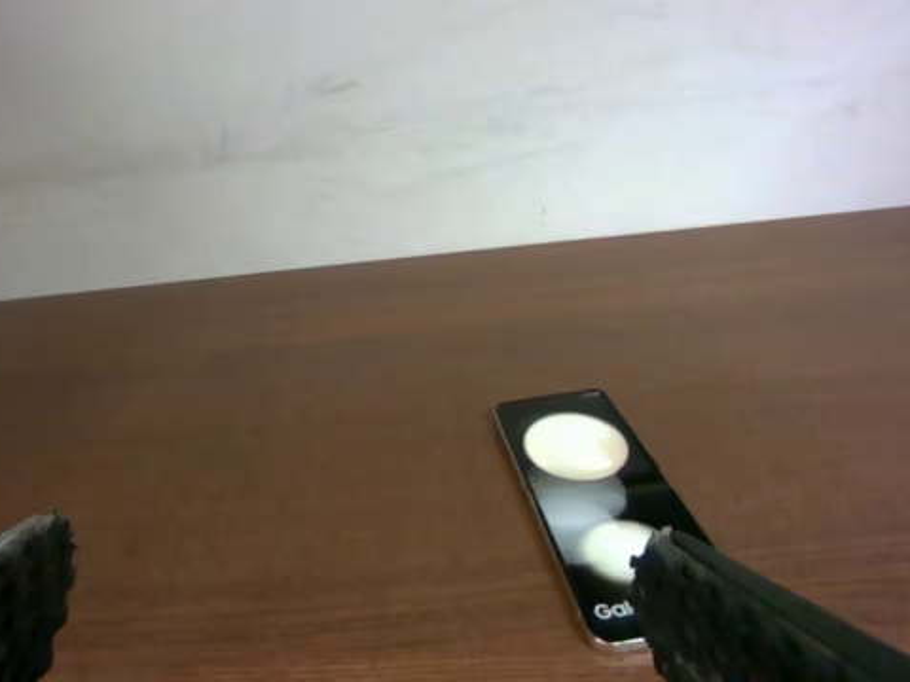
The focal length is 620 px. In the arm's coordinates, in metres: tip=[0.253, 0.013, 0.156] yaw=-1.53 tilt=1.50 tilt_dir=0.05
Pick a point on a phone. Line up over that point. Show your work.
Phone: at (603, 499)
Going straight down, the gripper lands: below the picture
Error right in the picture ≈ 0.099 m
Error up in the picture ≈ 0.163 m
Picture right, in the arm's axes = (cos(yaw), sin(yaw)) = (cos(-1.53), sin(-1.53)) = (0.041, -0.999)
Picture up, in the arm's axes = (-sin(yaw), cos(yaw)) = (0.999, 0.041)
Move = error right × picture right + error up × picture up = 0.099 × (0.041, -0.999) + 0.163 × (0.999, 0.041) = (0.167, -0.092) m
Target = tip + move = (0.253, 0.013) + (0.167, -0.092) = (0.420, -0.079) m
Length of the move = √(0.167² + (-0.092)²) = 0.191 m
Lined up before the move (within 0.02 m)? 0.191 ≥ 0.02, so no
